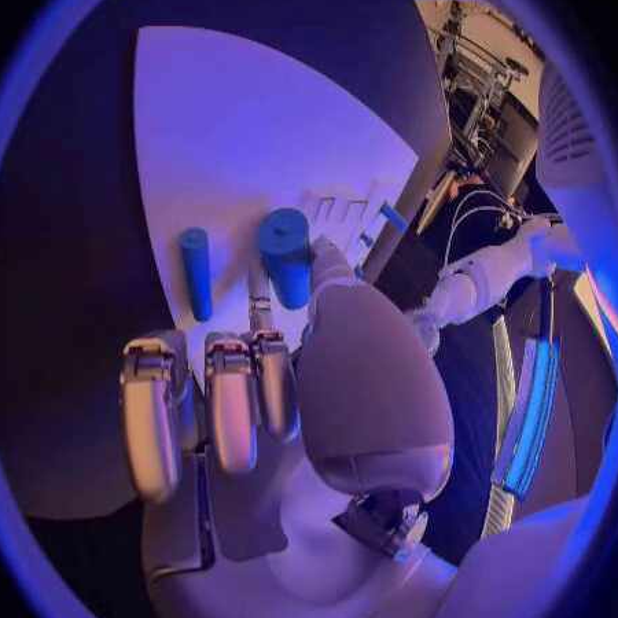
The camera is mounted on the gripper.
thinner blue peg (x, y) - [194, 272]
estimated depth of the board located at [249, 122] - 7.1 cm.
